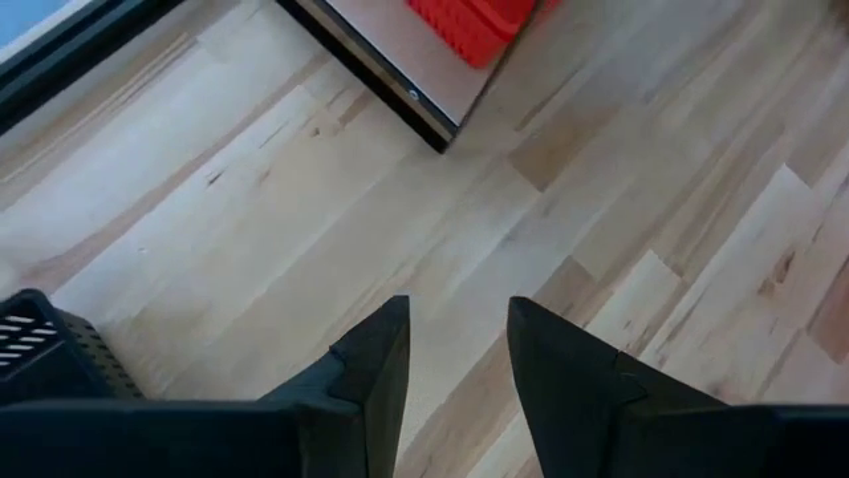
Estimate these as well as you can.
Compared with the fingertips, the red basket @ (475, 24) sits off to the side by 1.6 centimetres to the right.
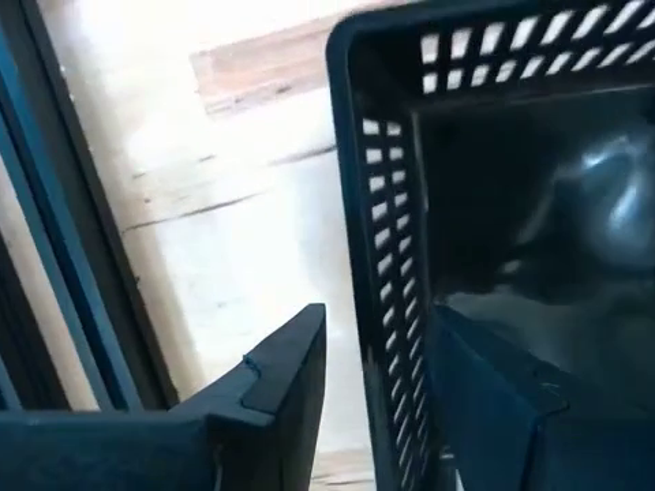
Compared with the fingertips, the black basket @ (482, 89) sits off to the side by 3.2 centimetres to the right.
